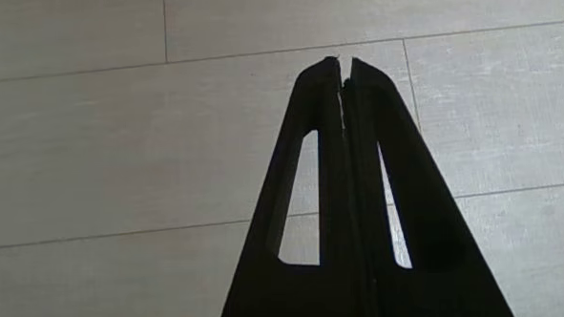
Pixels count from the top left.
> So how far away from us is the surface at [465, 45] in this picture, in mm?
735 mm
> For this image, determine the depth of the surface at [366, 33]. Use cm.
74.2 cm
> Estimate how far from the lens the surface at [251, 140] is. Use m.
0.711 m
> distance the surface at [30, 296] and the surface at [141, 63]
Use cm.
28.6 cm
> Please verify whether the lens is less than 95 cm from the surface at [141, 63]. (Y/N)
Y
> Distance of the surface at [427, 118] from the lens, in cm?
71.2 cm
